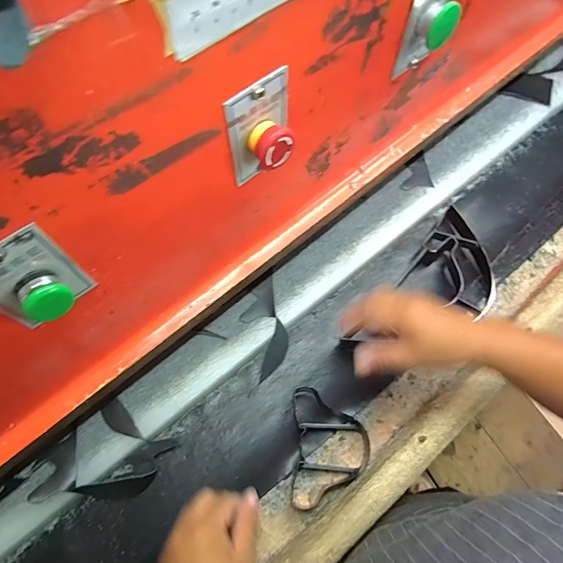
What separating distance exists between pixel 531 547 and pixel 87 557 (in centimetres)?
44.1

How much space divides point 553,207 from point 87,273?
65.5 cm

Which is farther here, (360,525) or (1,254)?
(360,525)

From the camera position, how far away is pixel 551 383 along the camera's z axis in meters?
0.344

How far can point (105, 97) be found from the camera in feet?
0.731

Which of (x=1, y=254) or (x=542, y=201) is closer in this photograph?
(x=1, y=254)

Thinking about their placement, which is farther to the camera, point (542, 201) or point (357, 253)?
point (542, 201)

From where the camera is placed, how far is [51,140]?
21.8 cm

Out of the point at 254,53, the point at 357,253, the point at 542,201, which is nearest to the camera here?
the point at 254,53

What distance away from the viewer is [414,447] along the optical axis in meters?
0.414

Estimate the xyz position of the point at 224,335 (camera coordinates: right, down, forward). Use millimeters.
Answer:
(-75, 71, 488)

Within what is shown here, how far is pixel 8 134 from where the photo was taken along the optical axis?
20.0cm

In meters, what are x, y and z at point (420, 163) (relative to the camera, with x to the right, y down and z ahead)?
(0.215, -0.179, 0.608)

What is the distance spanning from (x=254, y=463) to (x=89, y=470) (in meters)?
0.188

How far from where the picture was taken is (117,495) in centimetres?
43.1

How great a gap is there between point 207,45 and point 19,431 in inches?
15.60

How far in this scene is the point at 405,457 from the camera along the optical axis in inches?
16.12

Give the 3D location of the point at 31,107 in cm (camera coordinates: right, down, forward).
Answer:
(-12.6, -8.7, 19.8)

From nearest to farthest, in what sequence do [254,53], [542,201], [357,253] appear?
[254,53]
[357,253]
[542,201]

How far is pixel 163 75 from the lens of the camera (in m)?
0.241

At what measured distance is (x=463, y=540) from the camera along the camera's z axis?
0.758ft

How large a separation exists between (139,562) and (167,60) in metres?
0.483

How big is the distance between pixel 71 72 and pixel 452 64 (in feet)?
1.564
